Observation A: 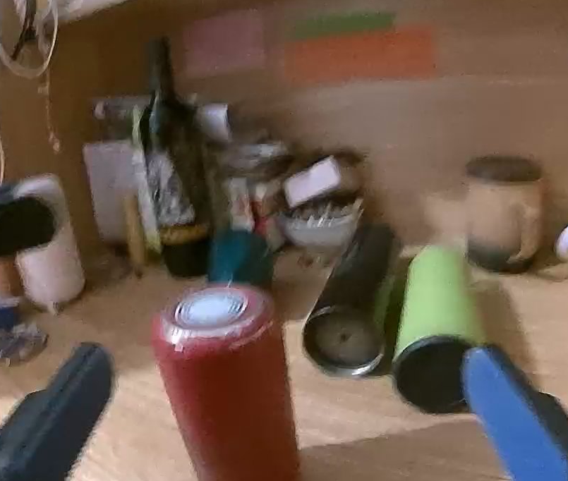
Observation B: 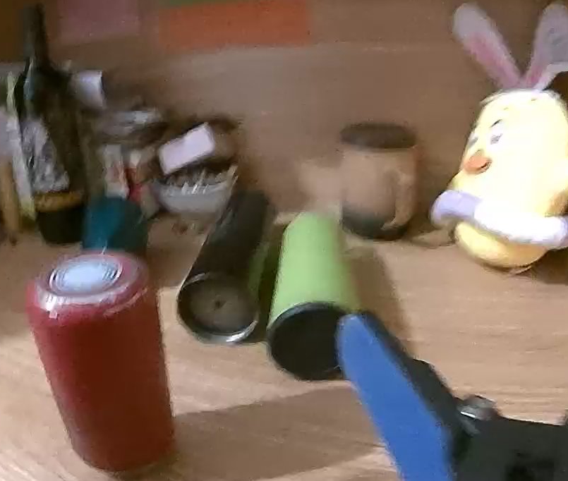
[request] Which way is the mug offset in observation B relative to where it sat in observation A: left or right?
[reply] left
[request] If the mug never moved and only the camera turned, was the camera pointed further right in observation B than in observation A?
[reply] yes
